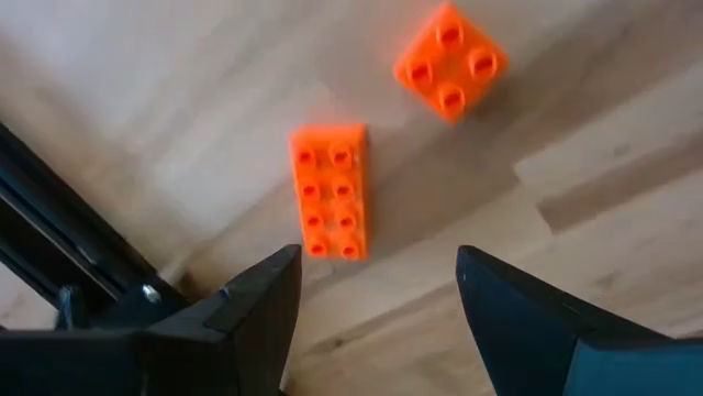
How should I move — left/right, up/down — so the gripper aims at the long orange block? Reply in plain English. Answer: You'd go 0.8 inches to the left and 0.1 inches up.
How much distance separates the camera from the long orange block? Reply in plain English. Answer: It's 6.6 inches away.
